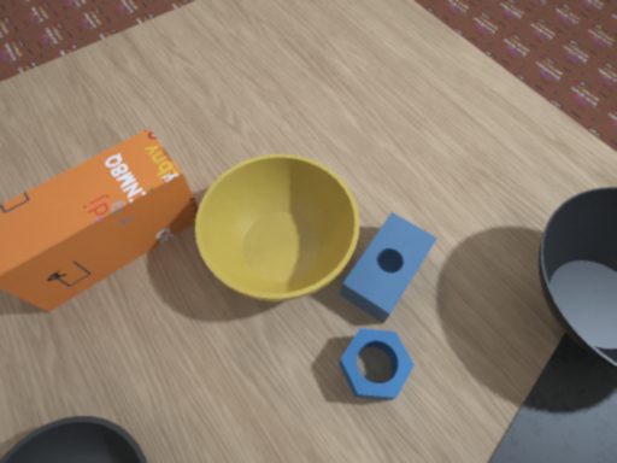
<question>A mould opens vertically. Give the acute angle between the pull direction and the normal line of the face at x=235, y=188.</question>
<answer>70°.</answer>
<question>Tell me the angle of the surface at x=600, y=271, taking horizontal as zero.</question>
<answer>1°.</answer>
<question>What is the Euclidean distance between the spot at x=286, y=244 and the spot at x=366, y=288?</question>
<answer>7.1 centimeters.</answer>
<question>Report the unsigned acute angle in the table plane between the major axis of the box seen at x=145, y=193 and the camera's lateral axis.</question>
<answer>37°.</answer>
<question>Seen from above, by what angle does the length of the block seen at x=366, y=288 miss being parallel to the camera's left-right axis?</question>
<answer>55°.</answer>
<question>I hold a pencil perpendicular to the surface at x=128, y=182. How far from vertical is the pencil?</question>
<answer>0°.</answer>
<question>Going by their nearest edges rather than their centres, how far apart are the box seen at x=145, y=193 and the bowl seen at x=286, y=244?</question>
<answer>1.3 centimeters.</answer>
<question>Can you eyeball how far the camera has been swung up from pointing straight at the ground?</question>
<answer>27°.</answer>
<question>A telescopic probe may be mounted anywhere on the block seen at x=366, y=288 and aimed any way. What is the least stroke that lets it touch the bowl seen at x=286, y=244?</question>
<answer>0.7 centimeters.</answer>
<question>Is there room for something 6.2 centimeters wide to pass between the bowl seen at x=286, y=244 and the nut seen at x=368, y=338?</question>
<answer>No.</answer>
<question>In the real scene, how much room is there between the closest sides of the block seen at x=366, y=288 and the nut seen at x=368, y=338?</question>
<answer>0.9 centimeters.</answer>
